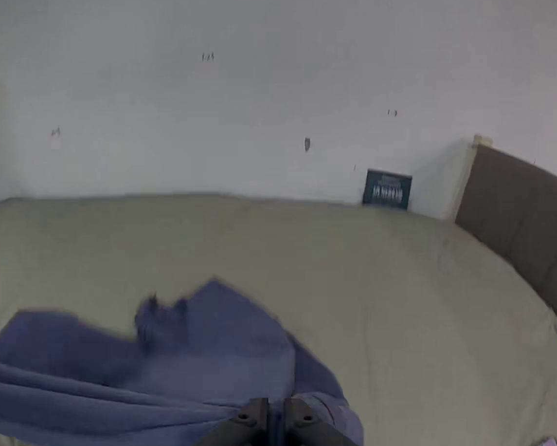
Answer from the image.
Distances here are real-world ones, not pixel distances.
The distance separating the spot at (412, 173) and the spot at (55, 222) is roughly 118.7 cm.
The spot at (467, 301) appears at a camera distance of 43.4 cm.
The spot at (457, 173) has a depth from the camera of 91.1 cm.
